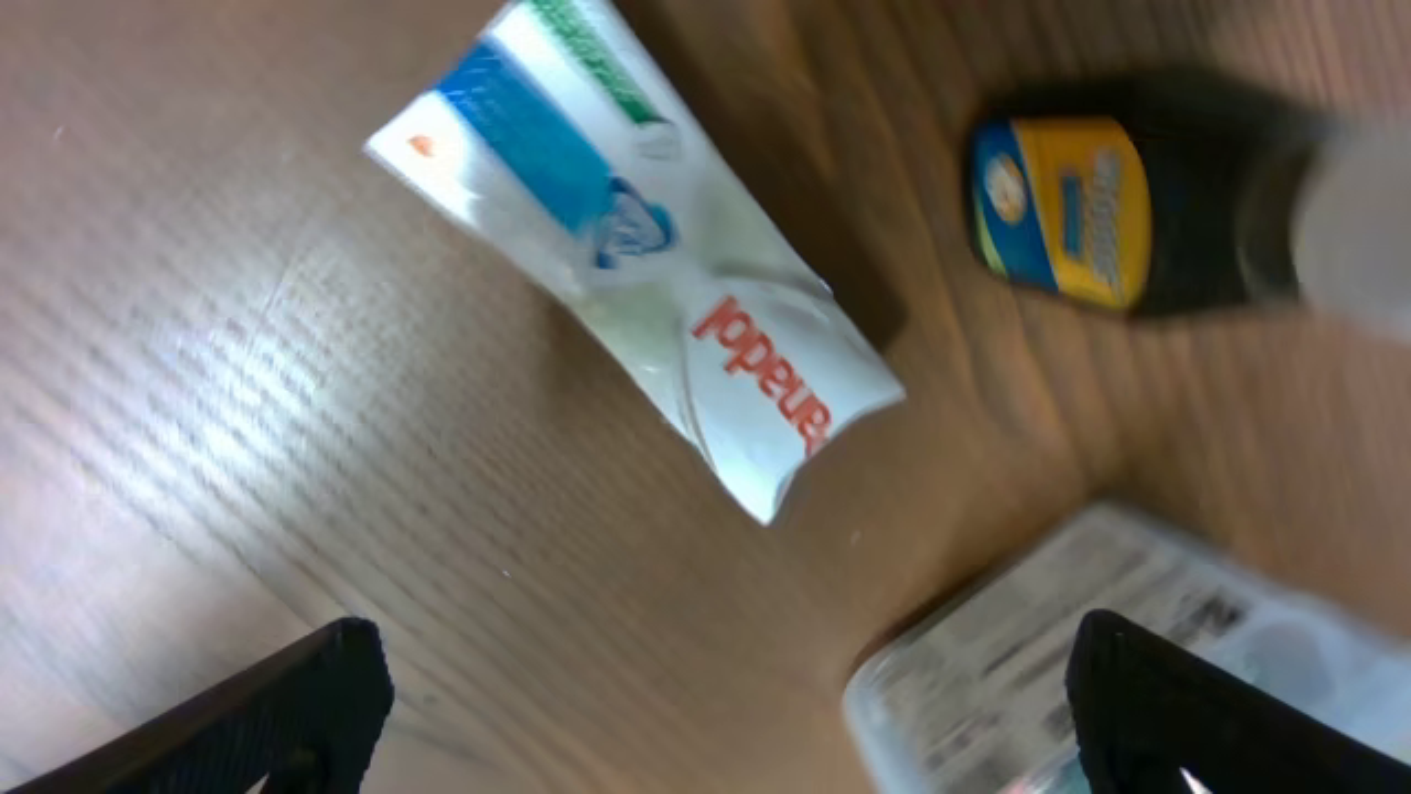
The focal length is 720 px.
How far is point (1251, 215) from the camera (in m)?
0.113
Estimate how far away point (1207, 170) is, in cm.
11.9
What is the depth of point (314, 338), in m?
0.166
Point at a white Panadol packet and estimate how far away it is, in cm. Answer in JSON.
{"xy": [556, 151], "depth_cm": 13.4}
